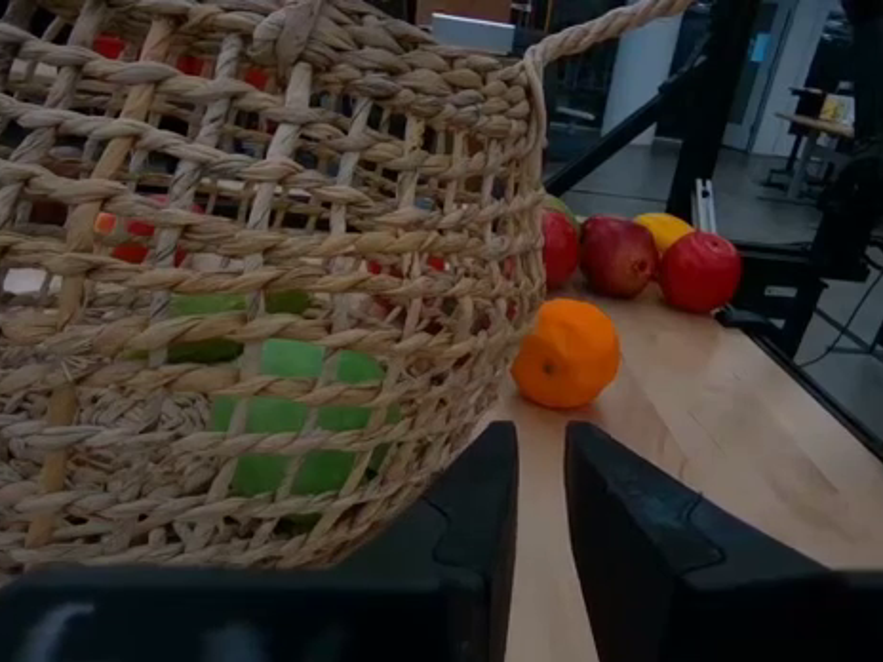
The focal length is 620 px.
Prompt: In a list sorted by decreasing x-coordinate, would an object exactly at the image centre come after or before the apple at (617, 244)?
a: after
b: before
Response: a

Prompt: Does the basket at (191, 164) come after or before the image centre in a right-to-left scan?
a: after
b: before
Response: a

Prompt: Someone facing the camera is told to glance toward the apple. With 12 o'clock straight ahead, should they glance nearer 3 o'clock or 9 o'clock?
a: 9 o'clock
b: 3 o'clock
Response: a

